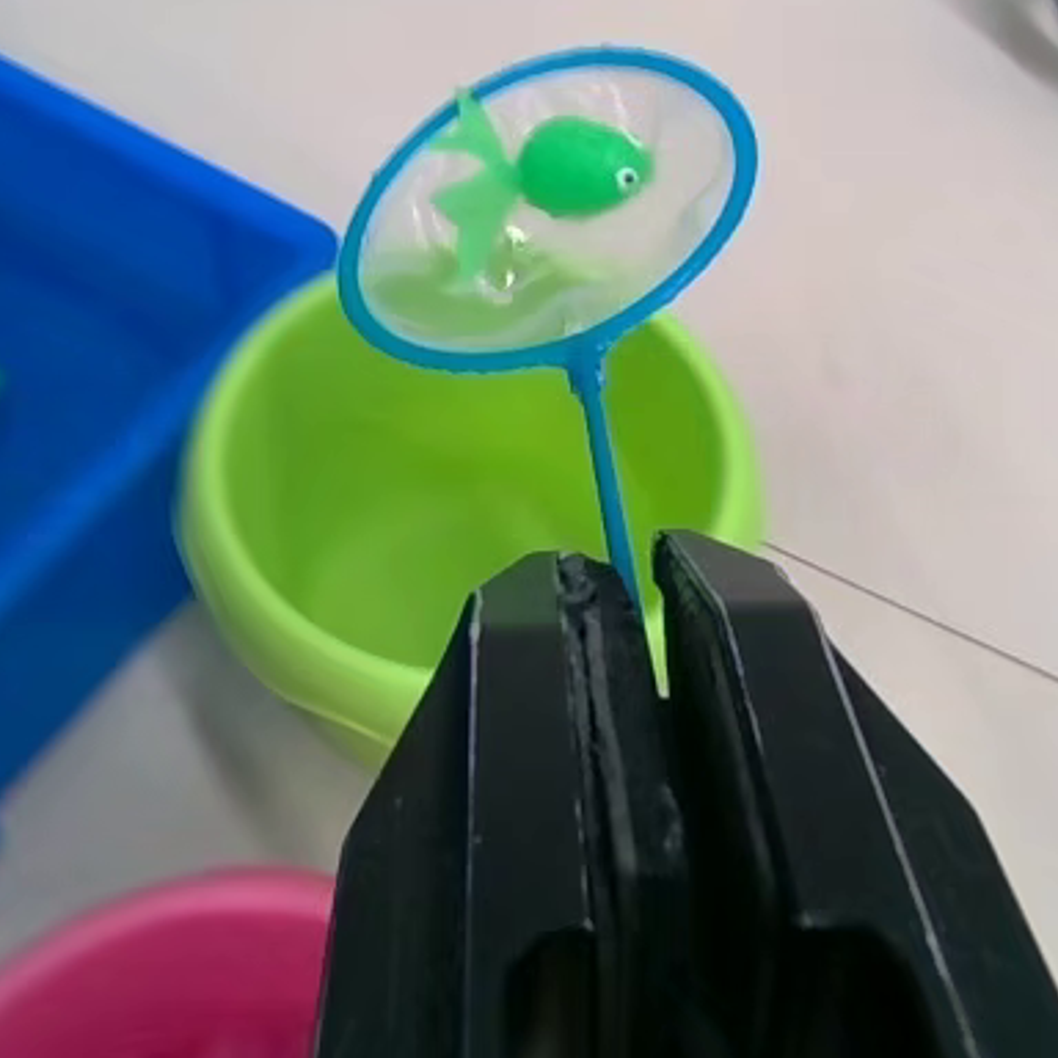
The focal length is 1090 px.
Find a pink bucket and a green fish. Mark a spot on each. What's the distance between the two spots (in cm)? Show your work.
Pink bucket: at (81, 987), depth ~ 18.4 cm
Green fish: at (577, 166), depth ~ 18.5 cm
Offset across the image ~ 16.4 cm
Depth offset = 18.5 - 18.4 = 0.1 cm
Distance = sqrt(offset across the image**2 + depth offset**2) = sqrt(16.4**2 + 0.1**2) = 16.4 cm
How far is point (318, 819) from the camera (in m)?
0.258
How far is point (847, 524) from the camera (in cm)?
33.2
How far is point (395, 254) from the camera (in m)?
0.197
